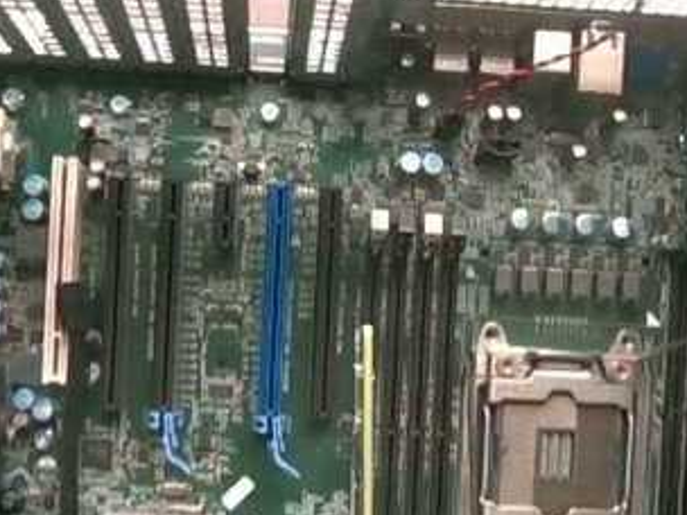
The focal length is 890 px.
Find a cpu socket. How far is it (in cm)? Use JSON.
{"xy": [554, 423], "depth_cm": 35.8}
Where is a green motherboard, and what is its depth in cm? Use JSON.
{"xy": [545, 215], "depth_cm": 35.3}
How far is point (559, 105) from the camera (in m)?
0.357
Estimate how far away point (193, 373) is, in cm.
35.4
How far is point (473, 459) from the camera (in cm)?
35.4
